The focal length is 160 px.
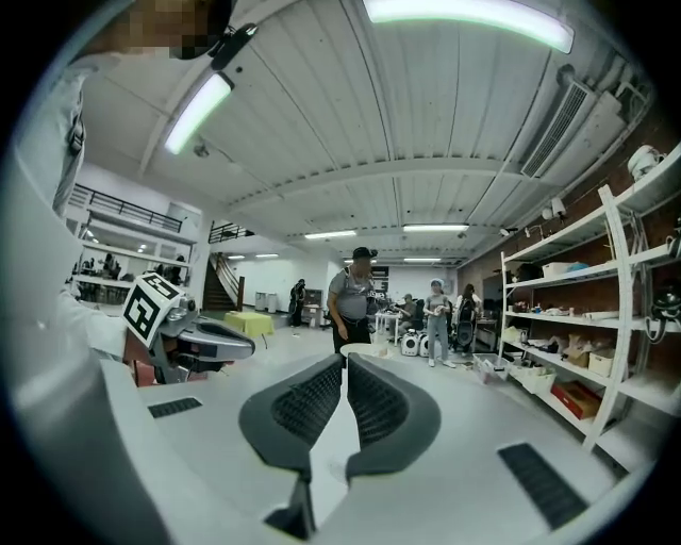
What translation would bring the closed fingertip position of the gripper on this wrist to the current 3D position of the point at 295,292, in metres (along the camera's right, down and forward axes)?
(-1.585, 0.506, 5.077)

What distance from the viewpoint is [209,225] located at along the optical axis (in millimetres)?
2802

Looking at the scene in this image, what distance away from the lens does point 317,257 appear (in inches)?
214.20

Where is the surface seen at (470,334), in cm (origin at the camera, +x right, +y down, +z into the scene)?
(268.1, 125.5, 277.9)

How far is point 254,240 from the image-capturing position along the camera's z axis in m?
5.52

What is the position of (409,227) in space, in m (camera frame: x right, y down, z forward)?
(1.266, -0.929, 2.931)

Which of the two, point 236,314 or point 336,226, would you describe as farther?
point 336,226

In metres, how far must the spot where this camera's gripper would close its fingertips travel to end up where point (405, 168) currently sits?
2.33

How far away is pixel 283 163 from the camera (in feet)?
6.60

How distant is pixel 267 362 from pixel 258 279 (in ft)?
13.84

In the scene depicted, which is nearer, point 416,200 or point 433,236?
point 416,200

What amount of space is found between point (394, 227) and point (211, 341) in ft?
13.84

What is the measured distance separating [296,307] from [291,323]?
65.7cm

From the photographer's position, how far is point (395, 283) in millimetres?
5656

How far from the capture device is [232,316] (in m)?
2.64

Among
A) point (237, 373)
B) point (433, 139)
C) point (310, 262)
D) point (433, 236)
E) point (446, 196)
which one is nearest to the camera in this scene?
point (433, 139)

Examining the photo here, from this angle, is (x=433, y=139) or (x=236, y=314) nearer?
(x=433, y=139)

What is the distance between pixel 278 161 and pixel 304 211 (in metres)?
1.52

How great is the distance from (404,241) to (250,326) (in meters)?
4.58

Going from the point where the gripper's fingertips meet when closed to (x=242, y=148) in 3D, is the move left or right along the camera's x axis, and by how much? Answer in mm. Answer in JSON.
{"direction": "left", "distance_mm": 1368}

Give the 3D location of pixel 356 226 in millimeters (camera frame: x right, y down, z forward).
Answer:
(349, -1279, 4097)

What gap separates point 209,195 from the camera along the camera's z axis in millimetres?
2664

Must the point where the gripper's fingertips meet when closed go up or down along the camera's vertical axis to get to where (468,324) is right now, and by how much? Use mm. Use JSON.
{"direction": "down", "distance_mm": 970}

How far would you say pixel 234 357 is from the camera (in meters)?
0.19

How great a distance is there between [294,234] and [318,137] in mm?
3623

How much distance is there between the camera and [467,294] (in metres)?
2.93

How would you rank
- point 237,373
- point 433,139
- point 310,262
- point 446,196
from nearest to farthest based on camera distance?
point 433,139
point 237,373
point 446,196
point 310,262
